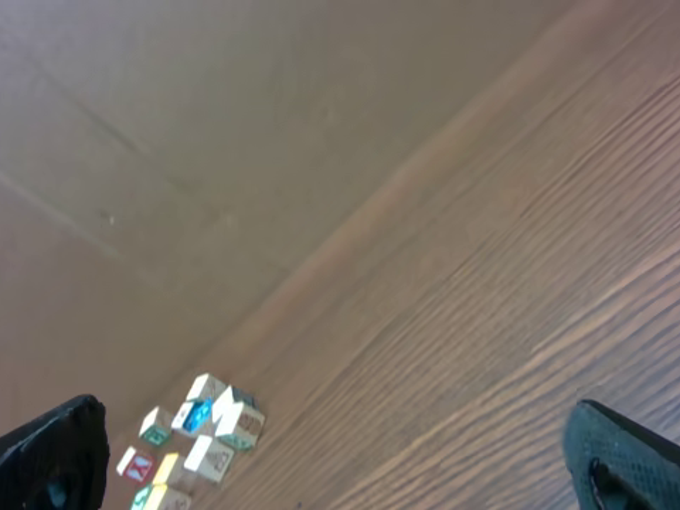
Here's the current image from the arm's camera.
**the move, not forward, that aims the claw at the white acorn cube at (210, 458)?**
12.8 cm to the left / 28.2 cm down

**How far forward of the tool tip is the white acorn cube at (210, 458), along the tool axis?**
approx. 23.7 cm

